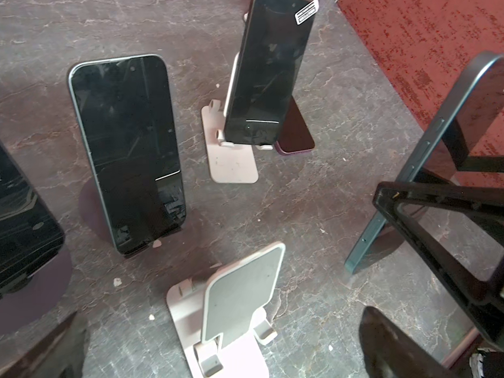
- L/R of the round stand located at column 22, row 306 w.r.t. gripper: left
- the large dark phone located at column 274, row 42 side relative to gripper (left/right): right
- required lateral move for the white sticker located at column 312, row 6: right
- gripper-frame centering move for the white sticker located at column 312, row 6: right 8.7 centimetres, up 9.9 centimetres
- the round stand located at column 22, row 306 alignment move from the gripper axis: left 16.2 centimetres, down 10.4 centimetres
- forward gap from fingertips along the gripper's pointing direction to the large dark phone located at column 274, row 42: 23.5 centimetres
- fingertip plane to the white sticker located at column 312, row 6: 24.5 centimetres
